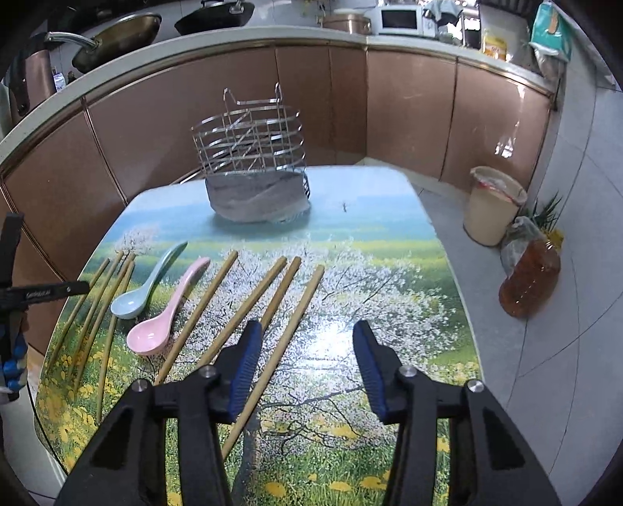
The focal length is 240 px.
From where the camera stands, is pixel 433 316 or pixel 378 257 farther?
pixel 378 257

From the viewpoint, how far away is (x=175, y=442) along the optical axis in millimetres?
143

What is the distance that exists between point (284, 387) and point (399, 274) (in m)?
0.17

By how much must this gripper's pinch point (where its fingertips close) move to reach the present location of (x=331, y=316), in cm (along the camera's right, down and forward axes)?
(2.1, 1.5, 9.4)

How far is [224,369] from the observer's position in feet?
0.25

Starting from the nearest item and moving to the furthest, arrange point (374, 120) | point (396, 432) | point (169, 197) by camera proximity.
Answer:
point (396, 432), point (169, 197), point (374, 120)

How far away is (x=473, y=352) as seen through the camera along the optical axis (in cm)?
17.7

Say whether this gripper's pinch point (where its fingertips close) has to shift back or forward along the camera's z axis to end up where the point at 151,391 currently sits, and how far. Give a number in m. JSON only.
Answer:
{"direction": "back", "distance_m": 0.069}

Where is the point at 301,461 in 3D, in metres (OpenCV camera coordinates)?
(-0.005, 0.153, 0.137)

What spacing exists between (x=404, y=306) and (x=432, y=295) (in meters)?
0.04

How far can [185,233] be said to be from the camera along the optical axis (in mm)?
331

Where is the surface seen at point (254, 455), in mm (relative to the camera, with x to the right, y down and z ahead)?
(-43, 154, 141)

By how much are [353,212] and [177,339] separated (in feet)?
0.89

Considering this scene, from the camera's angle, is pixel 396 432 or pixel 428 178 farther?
pixel 428 178

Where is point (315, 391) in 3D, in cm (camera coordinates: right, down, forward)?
(0.6, 10.6, 17.6)

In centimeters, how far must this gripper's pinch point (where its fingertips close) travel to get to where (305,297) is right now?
10.8

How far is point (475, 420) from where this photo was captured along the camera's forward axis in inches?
1.82

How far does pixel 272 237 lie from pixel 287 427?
8.75 inches

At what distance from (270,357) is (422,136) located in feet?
3.92

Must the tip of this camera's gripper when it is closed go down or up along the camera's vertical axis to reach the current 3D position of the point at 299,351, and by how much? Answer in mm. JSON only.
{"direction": "down", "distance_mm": 43}

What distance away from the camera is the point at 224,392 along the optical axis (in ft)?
0.22

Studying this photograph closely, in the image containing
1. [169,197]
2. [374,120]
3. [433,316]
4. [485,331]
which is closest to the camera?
[433,316]

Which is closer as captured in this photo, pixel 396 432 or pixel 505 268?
pixel 396 432

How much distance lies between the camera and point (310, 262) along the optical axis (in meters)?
0.27

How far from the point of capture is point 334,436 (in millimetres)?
149

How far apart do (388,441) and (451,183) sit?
1225 millimetres

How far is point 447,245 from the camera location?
880 mm
